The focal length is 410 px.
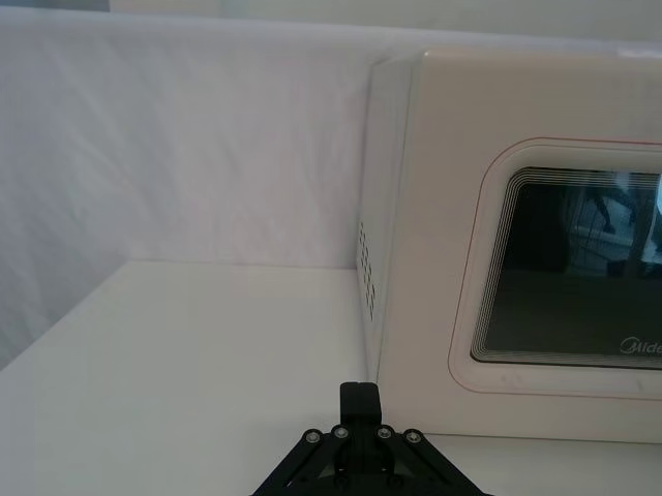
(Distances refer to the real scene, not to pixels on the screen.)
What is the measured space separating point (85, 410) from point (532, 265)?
12.96 inches

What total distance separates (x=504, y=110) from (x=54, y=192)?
52.7cm

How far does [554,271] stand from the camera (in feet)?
0.768

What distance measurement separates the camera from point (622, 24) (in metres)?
0.564

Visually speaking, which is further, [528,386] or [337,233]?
[337,233]

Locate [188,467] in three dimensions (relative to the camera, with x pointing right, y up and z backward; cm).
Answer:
(-9.7, -14.7, -27.1)

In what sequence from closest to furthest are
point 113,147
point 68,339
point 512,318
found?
point 512,318, point 68,339, point 113,147

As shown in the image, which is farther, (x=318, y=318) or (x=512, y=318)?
(x=318, y=318)

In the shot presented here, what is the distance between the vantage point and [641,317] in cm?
24.7

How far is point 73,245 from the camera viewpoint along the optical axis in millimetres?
532

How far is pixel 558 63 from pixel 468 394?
0.646 feet

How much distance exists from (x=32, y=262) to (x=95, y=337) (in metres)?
0.237

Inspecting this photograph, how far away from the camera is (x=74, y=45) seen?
0.439 meters

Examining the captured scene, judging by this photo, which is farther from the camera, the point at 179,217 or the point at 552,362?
the point at 179,217

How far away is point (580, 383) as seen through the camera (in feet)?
0.856

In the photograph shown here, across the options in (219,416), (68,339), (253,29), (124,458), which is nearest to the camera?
(124,458)

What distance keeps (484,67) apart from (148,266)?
1.557 feet

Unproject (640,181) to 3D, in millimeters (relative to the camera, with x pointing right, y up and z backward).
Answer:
(159, 34, -210)

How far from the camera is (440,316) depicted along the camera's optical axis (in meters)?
0.240

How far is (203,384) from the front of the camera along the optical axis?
0.342 metres

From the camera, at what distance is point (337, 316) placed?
1.488 ft

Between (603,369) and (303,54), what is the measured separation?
1.331ft

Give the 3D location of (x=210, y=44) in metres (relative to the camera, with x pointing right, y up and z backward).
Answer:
(-0.135, 0.221, -0.444)
